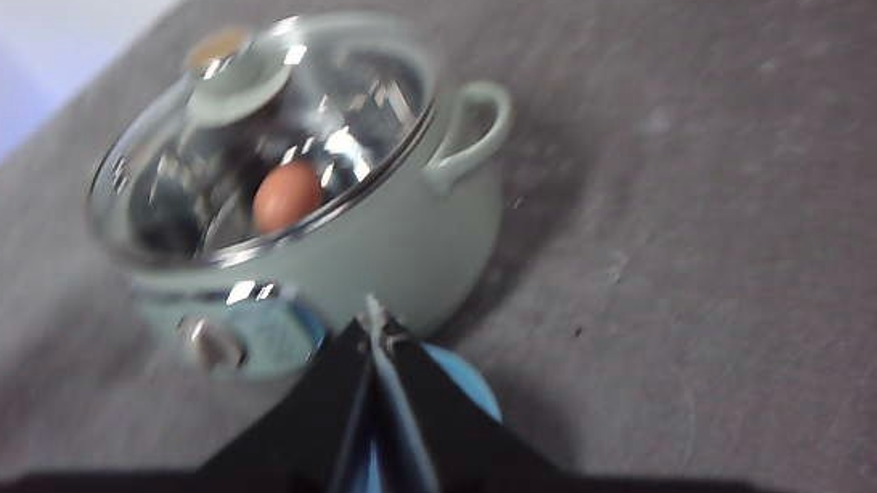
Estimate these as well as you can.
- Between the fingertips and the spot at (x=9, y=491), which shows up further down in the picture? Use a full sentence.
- In the picture, the spot at (x=9, y=491) appears further down.
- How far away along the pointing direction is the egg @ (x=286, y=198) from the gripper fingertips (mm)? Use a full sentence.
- In the pointing direction, the distance still to close between the jaws and the egg @ (x=286, y=198) is 325 millimetres.
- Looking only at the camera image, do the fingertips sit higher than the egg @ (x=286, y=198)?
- No.
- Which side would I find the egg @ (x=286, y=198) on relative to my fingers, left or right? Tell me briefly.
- Measured against the claw, the egg @ (x=286, y=198) lies left.
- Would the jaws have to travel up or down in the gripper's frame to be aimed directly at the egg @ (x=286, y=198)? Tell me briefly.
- The gripper should go down.
